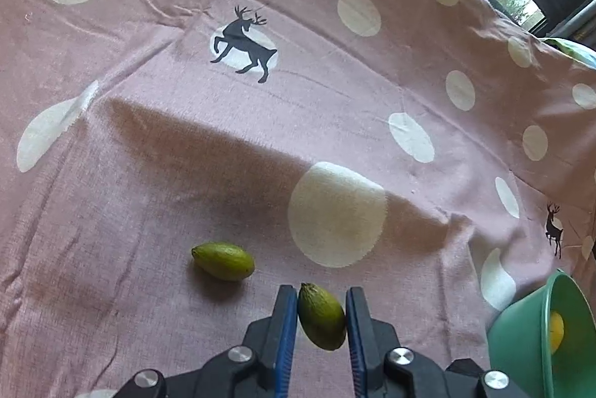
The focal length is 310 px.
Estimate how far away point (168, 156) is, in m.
0.148
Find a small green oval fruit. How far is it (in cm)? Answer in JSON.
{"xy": [322, 316], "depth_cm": 11.7}
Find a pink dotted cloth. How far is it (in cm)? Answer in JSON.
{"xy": [173, 130], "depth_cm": 14.9}
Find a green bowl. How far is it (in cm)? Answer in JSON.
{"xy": [521, 328], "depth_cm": 19.0}
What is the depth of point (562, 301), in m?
0.241
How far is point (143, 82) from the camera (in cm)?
16.1
